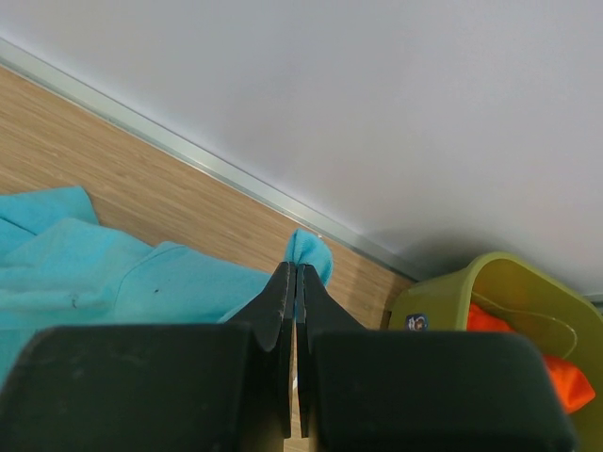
Between pixel (260,67) and the turquoise shirt at (309,251), the greater distance from the camera belongs to pixel (260,67).
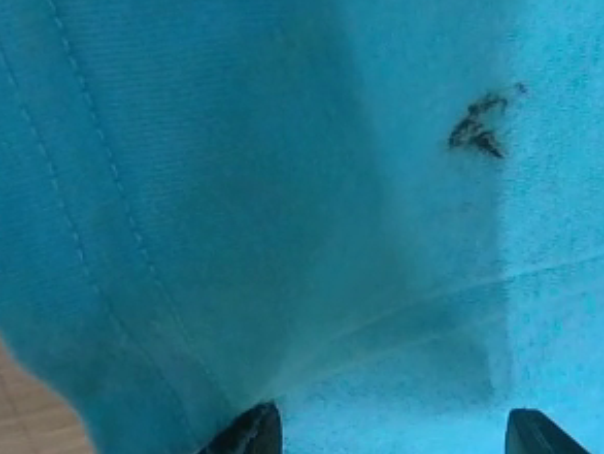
Between pixel (25,145) and pixel (114,388), the greater distance from the camera belongs to pixel (114,388).
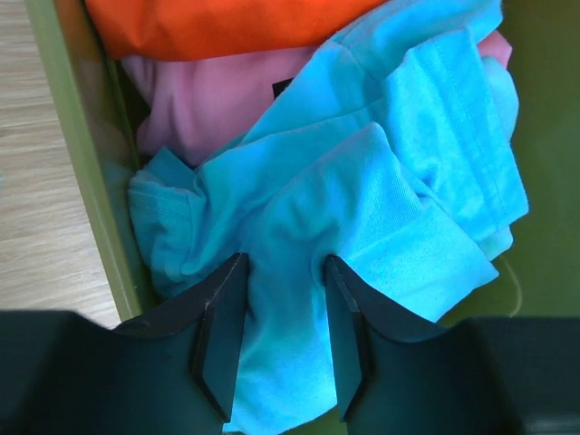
Between pixel (462,326) and the orange-red t-shirt at (218,22), the greater distance from the camera belongs to the orange-red t-shirt at (218,22).
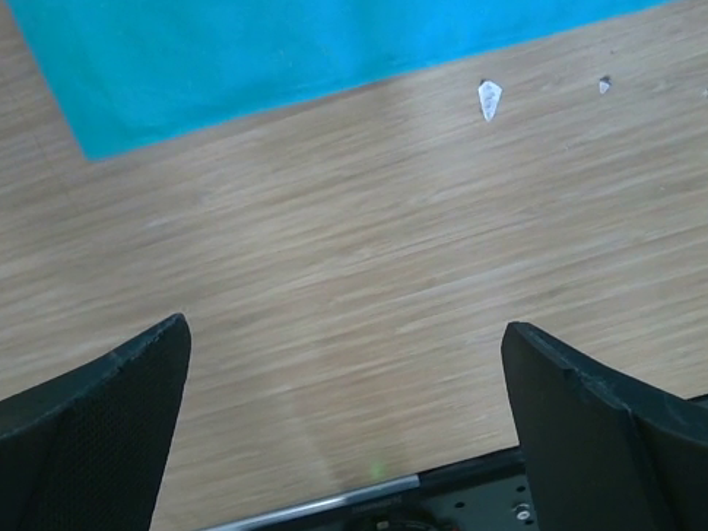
Between pixel (111,485) and pixel (10,13), the greater distance from the camera belongs to pixel (10,13).
